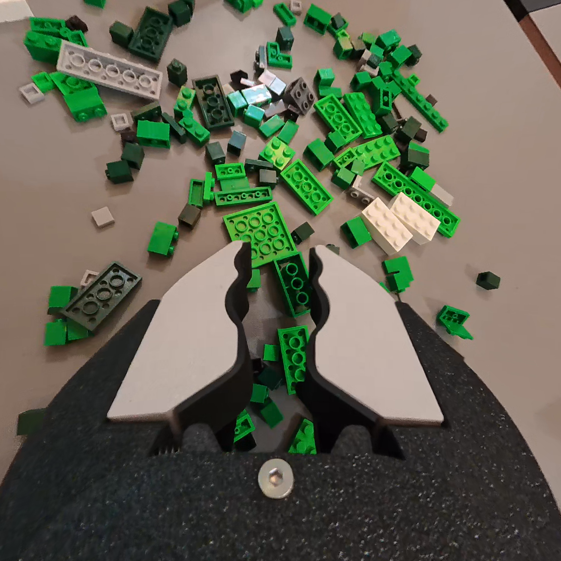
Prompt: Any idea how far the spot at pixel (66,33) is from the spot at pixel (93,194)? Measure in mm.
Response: 93

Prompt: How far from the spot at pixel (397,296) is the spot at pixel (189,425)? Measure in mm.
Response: 150

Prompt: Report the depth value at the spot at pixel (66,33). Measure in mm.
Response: 158

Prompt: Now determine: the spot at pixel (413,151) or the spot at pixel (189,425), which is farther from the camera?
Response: spot at pixel (413,151)

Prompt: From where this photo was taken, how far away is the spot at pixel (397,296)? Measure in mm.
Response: 183

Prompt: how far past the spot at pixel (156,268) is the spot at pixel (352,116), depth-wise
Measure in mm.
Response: 41

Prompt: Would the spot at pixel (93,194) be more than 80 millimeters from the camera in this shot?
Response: Yes

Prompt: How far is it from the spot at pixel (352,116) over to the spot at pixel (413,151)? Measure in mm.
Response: 46

